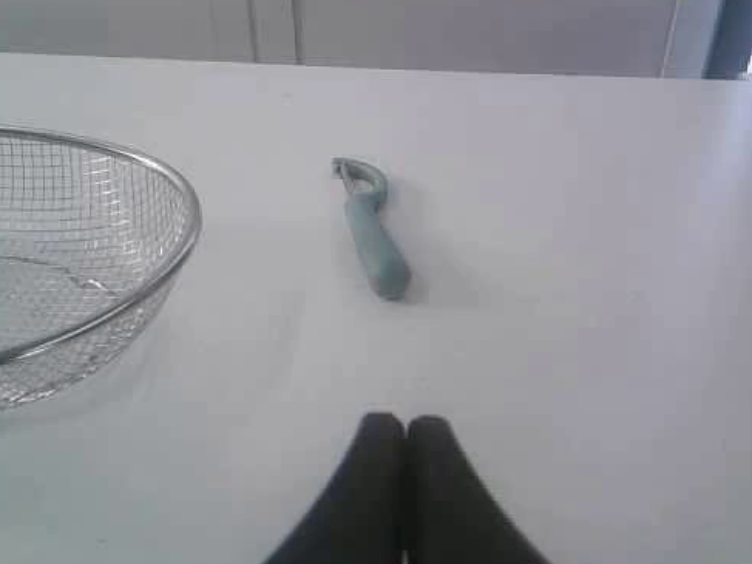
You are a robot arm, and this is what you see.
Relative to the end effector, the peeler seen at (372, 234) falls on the left.
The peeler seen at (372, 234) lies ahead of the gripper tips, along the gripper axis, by 32.9 centimeters.
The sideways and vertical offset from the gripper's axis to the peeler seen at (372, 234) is 1.6 centimeters to the left and 6.4 centimeters down.
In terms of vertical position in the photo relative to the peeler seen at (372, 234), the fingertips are further down.
